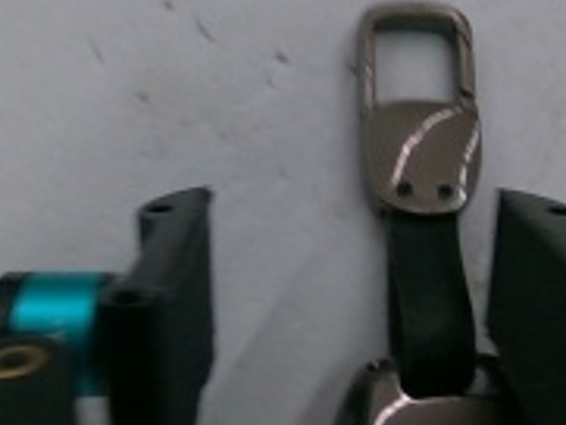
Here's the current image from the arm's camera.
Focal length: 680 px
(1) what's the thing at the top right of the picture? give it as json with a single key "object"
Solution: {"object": "carabiner-style keychain clip"}
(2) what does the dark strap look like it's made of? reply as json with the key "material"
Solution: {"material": "leather or something leather-like"}
(3) Depth estimate for point x=523, y=98, please. I need it in m.
Solution: 0.131 metres
(4) The spot at x=423, y=148 is how far from the camera? I need it in m.
Solution: 0.118 metres
(5) Using depth, how far is point x=239, y=29 from the spot at x=423, y=148? I need it in m.
Solution: 0.045 metres
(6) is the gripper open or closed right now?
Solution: it's open
